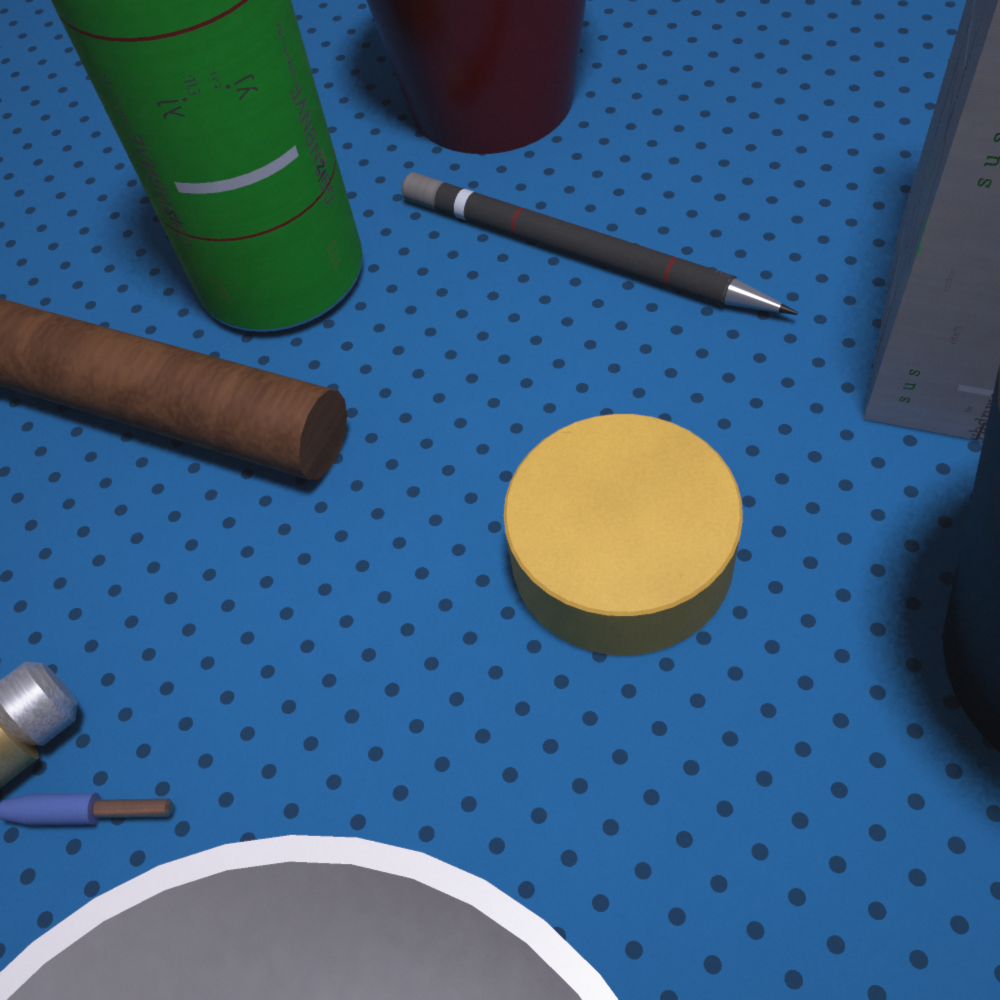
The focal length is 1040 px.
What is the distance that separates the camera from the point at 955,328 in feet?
0.791

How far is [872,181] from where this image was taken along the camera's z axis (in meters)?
0.325

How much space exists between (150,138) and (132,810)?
0.160 m

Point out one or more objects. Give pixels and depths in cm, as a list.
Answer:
- pen (588,244): 31.2 cm

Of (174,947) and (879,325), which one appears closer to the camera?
(174,947)

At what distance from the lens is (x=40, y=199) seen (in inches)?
14.22

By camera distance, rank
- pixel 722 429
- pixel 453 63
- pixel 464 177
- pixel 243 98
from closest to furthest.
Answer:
pixel 243 98
pixel 722 429
pixel 453 63
pixel 464 177

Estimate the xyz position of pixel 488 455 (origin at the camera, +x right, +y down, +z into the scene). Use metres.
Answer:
(-0.003, -0.012, 0.284)

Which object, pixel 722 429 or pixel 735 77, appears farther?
pixel 735 77

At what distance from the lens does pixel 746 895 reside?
0.218 m

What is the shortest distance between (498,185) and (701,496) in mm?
149

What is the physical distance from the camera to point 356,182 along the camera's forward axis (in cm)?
34.9

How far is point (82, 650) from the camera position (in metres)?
0.265

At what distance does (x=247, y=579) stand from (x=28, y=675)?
2.22 inches

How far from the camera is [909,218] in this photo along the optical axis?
0.901 ft

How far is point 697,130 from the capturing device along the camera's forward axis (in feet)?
1.135

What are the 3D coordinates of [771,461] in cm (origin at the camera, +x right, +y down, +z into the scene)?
(7.1, -1.0, 27.4)

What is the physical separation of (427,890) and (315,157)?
0.213 m
